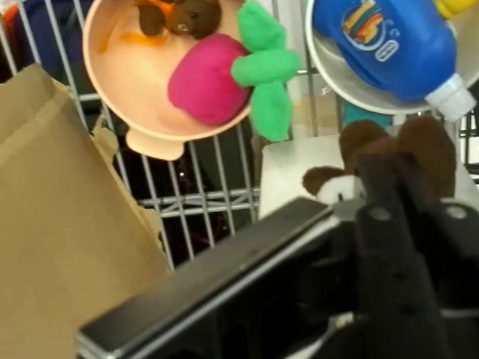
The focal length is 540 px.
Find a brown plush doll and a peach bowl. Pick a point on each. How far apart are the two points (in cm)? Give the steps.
Brown plush doll: at (189, 12), depth ≈ 34.6 cm
Peach bowl: at (130, 67), depth ≈ 38.1 cm
Offset across the image ≈ 5.8 cm
Depth offset = 38.1 - 34.6 = 3.5 cm
Distance = √(offset across the image² + depth offset²) = √(5.8² + 3.5²) = 6.8 cm
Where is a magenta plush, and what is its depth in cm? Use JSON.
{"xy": [206, 92], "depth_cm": 35.1}
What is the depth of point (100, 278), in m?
0.390
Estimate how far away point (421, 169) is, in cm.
15.8
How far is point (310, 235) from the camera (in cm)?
11.7
